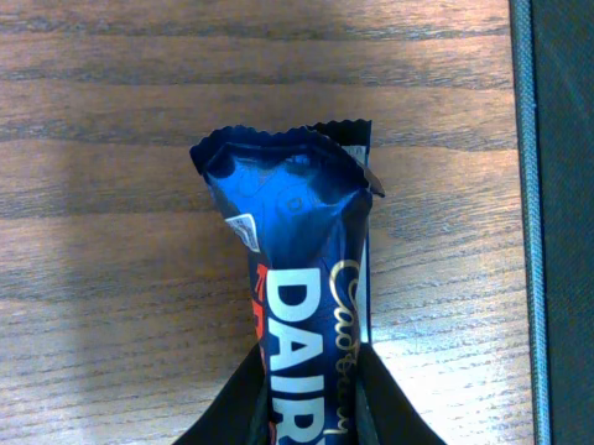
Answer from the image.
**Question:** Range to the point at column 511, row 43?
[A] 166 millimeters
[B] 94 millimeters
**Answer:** [B] 94 millimeters

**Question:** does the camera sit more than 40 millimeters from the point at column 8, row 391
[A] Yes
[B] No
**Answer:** [A] Yes

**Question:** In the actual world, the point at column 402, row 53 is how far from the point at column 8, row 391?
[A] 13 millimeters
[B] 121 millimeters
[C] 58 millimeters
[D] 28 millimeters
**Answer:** [B] 121 millimeters

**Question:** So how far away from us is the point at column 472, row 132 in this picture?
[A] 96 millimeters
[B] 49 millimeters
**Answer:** [A] 96 millimeters

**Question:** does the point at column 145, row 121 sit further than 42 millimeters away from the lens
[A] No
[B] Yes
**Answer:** [B] Yes

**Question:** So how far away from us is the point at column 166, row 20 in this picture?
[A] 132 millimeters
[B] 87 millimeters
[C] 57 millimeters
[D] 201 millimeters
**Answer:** [B] 87 millimeters

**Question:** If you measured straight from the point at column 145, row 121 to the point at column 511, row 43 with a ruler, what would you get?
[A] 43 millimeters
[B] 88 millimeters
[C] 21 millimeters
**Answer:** [B] 88 millimeters

